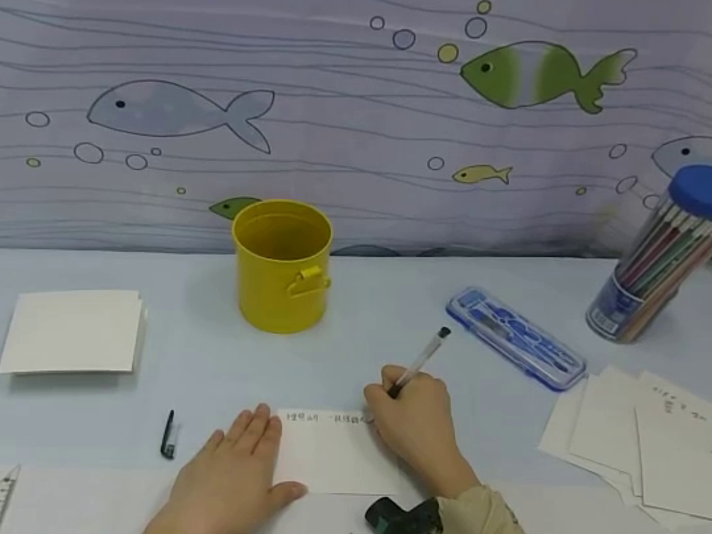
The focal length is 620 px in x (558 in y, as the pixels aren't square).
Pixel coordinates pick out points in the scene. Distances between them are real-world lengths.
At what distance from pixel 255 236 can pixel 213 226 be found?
5.97 inches

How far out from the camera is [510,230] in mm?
784

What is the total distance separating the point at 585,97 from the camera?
2.132 feet

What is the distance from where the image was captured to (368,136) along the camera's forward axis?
2.123 feet

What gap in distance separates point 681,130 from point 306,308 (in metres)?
0.464

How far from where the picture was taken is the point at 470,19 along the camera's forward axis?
566 mm

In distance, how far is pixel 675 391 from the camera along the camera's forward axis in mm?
610

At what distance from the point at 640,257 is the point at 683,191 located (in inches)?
3.05

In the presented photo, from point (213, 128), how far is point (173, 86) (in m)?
0.057

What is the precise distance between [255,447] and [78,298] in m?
0.243

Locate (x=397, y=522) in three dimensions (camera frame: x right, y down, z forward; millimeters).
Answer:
(33, 222, 460)

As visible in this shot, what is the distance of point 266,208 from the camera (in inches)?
23.29

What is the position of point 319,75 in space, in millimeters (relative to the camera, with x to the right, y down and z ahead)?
(-34, -190, 592)

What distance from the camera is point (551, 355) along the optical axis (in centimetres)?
61.7

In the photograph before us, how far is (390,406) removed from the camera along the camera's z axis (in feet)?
1.685

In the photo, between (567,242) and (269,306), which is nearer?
(269,306)

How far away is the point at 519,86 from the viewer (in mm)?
615

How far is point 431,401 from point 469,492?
91mm

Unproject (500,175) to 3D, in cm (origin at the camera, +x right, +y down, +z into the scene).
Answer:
(15.7, -10.9, 70.0)
